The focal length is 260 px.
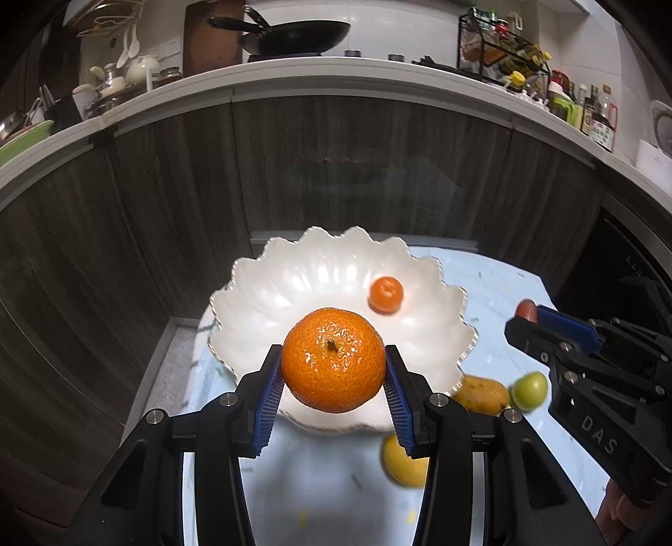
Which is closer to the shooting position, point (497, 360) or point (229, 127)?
point (497, 360)

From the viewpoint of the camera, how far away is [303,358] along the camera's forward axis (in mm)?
95

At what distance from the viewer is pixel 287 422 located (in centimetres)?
22.7

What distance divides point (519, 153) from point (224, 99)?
63.6 centimetres

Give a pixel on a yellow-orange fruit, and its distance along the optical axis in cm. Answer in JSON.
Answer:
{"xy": [481, 395], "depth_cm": 21.7}

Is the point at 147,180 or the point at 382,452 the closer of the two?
the point at 382,452

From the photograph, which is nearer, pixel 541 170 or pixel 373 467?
pixel 373 467

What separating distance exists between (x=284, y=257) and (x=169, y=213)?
42.3 centimetres

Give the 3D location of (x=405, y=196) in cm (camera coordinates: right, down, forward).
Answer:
(15.7, -19.3, 52.0)

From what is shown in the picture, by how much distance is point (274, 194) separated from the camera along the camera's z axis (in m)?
0.524

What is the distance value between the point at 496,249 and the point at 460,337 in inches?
19.35

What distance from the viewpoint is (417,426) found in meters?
0.064

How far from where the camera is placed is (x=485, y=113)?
370mm

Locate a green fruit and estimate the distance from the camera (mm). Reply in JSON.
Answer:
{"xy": [530, 389], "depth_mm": 206}

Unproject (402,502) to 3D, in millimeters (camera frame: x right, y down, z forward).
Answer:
(63, 195, 166)

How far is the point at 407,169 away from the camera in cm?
47.9

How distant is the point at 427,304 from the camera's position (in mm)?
316

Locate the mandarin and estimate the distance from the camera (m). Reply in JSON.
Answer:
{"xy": [387, 294], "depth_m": 0.316}

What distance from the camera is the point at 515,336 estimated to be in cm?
12.1

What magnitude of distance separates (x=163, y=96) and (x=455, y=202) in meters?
0.679

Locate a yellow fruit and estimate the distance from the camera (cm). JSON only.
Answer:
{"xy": [403, 462], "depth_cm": 16.6}

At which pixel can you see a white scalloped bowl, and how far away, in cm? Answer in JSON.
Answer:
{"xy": [319, 273], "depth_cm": 36.3}
